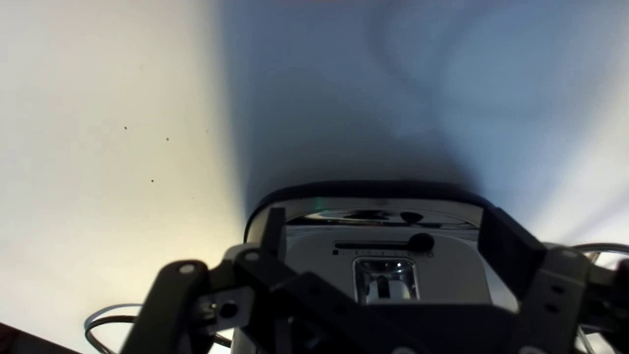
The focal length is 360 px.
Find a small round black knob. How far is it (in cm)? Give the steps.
Location: (420, 242)
Edges: (408, 242), (434, 242)
Apparent span = 434 − 408 = 26 px
Actual span ≈ 1.4 cm
Depth = focal length × actual span / apparent span = 360 × 1.4 / 26 = 19.4 cm
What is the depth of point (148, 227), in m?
0.28
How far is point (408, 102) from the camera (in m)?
0.20
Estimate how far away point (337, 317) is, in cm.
8.2
